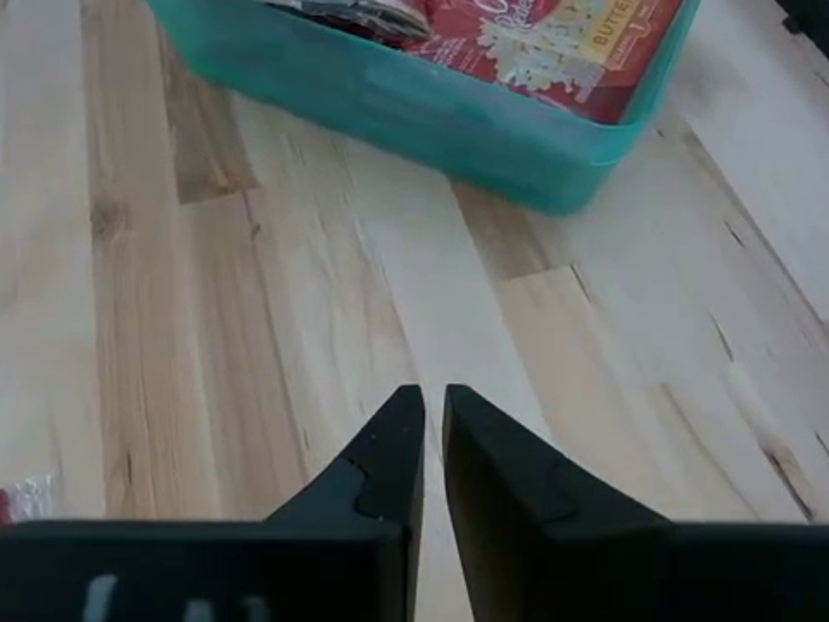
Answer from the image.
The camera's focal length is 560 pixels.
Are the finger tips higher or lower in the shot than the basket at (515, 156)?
lower
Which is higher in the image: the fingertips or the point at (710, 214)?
the point at (710, 214)
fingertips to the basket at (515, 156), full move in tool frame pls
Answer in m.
0.047 to the right, 0.035 up and 0.159 forward
